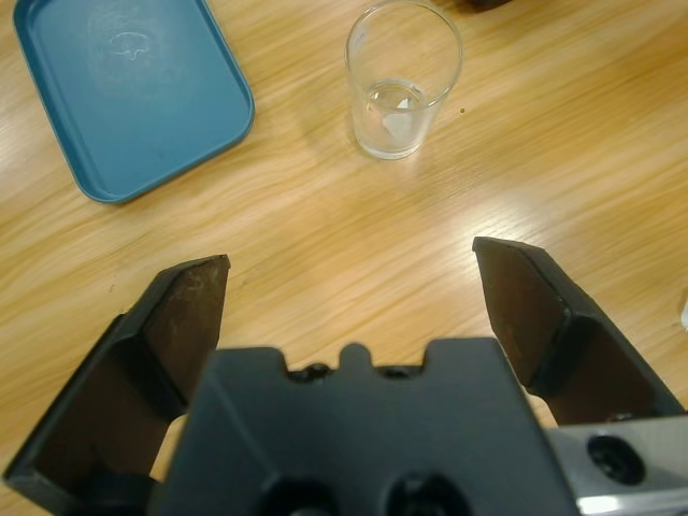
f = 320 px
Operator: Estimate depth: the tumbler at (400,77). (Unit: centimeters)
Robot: Its depth is about 27.7cm.
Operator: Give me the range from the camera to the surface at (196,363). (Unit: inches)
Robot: Looks like 3.5in.
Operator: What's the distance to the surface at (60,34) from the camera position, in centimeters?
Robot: It's about 28.9cm away.
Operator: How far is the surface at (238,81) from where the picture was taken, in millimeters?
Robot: I'd estimate 279mm.
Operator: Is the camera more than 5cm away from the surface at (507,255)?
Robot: yes
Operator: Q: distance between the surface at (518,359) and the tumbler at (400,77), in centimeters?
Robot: About 27.2cm.
